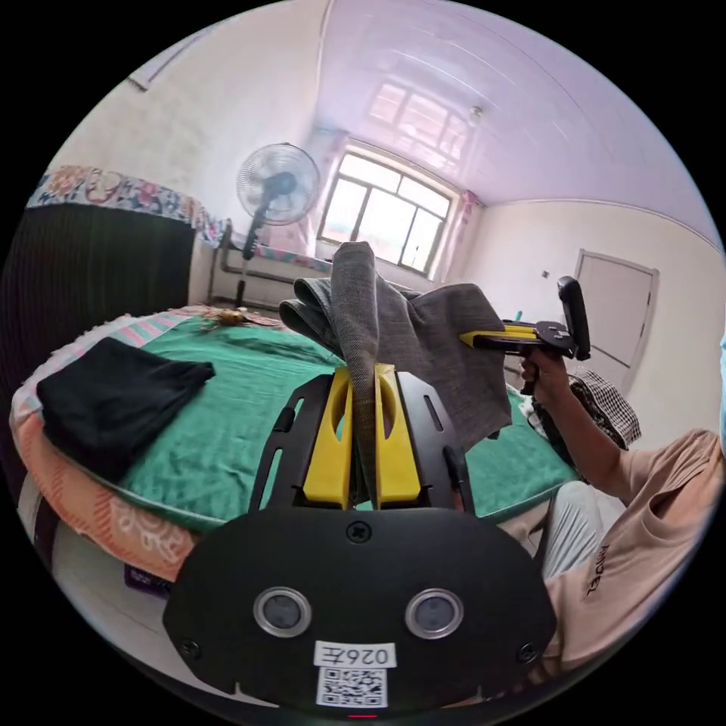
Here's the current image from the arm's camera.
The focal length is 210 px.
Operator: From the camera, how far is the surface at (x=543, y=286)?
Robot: 2.3 meters.
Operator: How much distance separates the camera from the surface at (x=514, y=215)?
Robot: 2.6 meters.
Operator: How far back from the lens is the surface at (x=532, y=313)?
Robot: 2.5 meters.
